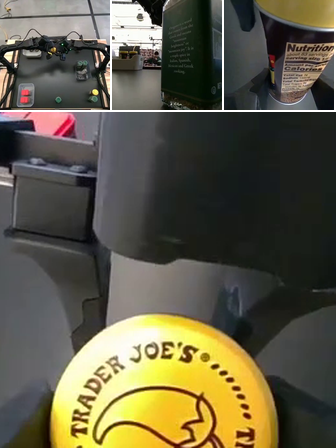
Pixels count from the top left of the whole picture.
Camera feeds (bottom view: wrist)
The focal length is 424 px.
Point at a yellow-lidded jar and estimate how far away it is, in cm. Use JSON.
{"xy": [166, 421], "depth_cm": 8.5}
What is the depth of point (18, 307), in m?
0.38
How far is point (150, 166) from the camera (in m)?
0.06
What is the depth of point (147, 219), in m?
0.07
